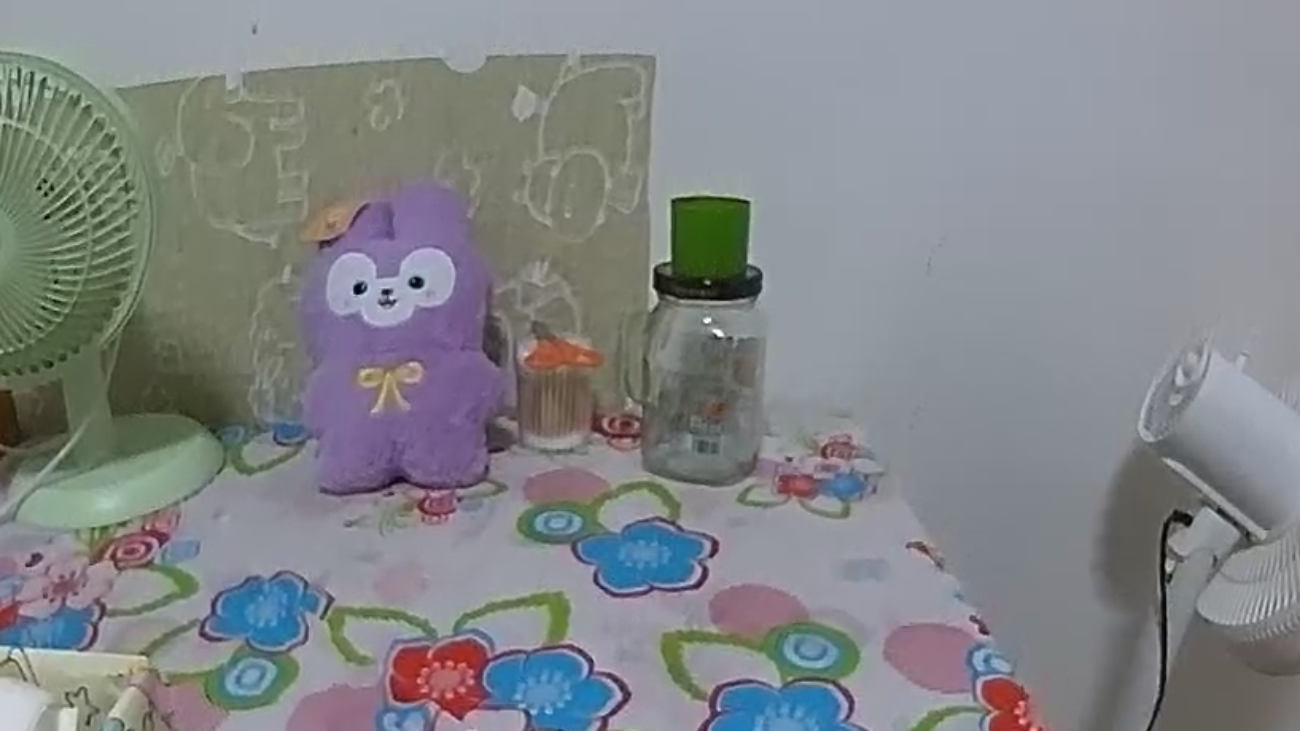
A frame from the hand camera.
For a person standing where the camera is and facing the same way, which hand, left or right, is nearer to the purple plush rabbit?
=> left
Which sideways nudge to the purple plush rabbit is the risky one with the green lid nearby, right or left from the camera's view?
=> right
